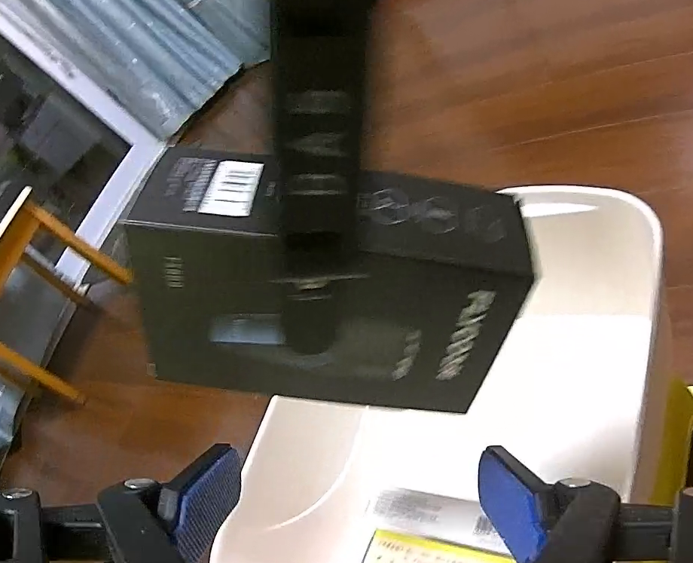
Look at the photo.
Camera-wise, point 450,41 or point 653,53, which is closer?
point 653,53
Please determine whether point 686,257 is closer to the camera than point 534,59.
yes
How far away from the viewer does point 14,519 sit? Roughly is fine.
0.08 m
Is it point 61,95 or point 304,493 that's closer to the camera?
point 304,493
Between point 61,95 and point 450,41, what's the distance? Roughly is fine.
1.54 m
